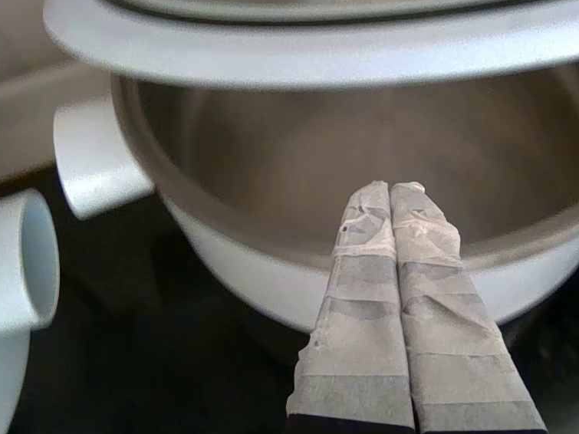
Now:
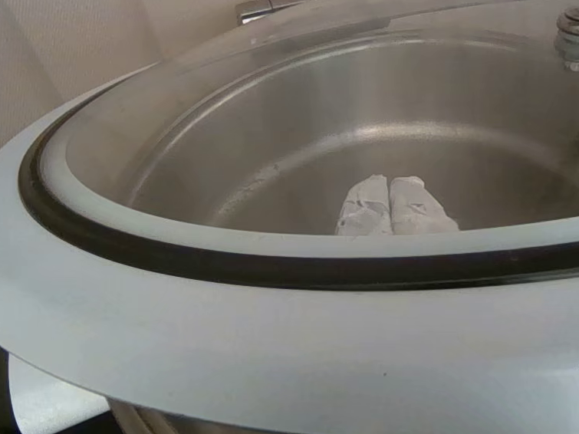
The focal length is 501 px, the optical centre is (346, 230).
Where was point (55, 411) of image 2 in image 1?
[101, 183]
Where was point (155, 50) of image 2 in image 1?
out of view
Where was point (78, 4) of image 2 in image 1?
out of view
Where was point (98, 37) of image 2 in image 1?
out of view
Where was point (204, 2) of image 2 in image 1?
out of view
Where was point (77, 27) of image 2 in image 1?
out of view
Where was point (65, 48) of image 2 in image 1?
out of view
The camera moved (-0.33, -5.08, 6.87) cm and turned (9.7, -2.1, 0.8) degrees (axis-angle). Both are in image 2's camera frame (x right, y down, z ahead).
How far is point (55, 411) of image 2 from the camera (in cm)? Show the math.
Same point in image 1: (101, 183)
Lens distortion: small
Corrected for the turn = (101, 183) rotated by (-9.7, 2.1, -0.8) degrees = (124, 271)
Parallax in y = 271 - 411 = -140 px
Pixels from centre = 271 - 230 = 41 px
Depth = (focal length * move down - pixels from centre * move ahead) / parallax = (501 * (-5.08) - 41 * 6.87) / (-140) = (-2545.08 - 281.67) / (-140) = -2826.75 / (-140) = 20.2 cm
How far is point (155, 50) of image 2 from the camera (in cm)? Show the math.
Same point in image 1: out of view, so can't triangulate
Depth by eye: about 36.0 cm
